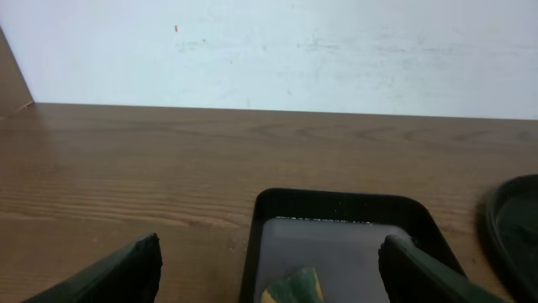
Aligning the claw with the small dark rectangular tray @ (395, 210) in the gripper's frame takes 14.3 cm right and 12.6 cm down.
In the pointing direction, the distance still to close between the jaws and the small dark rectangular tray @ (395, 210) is 18.0 cm.
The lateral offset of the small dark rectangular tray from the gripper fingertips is 14.3 cm right.
